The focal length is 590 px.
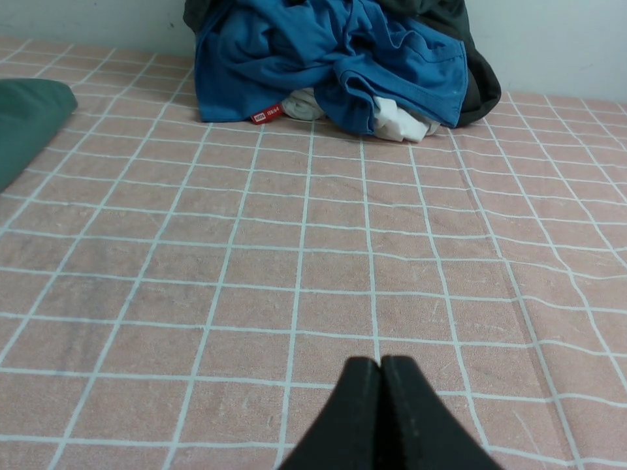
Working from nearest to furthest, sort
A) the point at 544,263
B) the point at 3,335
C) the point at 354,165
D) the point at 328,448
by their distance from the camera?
1. the point at 328,448
2. the point at 3,335
3. the point at 544,263
4. the point at 354,165

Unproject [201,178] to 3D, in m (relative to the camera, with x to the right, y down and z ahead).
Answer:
(-0.090, -0.046, 0.488)

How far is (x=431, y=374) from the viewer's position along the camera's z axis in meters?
0.327

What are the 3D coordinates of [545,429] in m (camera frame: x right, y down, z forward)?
(0.121, 0.101, 0.300)

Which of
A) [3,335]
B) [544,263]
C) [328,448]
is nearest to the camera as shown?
[328,448]

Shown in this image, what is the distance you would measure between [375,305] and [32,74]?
47.5cm

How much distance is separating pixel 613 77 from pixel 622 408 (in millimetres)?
536

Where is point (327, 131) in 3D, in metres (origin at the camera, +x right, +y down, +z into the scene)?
(0.014, -0.103, 0.590)

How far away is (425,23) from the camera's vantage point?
561 mm

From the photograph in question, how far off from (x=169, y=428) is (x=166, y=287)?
10.6 cm

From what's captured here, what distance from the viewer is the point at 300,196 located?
0.479 metres

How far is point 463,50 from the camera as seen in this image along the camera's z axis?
558 millimetres

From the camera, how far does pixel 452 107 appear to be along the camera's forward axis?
0.573m

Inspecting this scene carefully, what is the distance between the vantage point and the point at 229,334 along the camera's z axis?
0.343m

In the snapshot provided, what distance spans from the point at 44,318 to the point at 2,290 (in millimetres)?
38

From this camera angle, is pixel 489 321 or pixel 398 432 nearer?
pixel 398 432

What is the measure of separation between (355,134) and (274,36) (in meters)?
0.119

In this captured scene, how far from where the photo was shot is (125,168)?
0.494 meters

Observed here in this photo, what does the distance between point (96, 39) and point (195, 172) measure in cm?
33.7

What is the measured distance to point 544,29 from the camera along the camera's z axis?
0.694 metres

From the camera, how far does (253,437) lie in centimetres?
28.7

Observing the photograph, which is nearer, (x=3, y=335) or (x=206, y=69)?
(x=3, y=335)

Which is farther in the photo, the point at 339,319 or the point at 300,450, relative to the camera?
the point at 339,319
